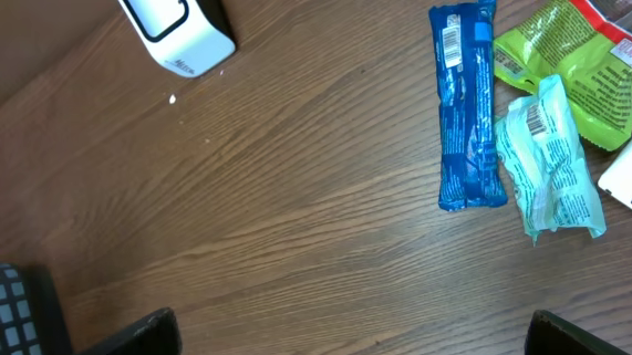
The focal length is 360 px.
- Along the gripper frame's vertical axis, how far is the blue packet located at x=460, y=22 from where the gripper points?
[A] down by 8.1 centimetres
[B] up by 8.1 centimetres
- B
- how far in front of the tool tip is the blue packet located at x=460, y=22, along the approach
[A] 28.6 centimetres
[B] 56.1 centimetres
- A
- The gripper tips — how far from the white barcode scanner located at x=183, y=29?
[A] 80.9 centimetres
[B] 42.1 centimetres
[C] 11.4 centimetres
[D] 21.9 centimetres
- B
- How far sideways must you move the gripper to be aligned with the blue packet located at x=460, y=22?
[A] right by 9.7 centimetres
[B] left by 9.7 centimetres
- A
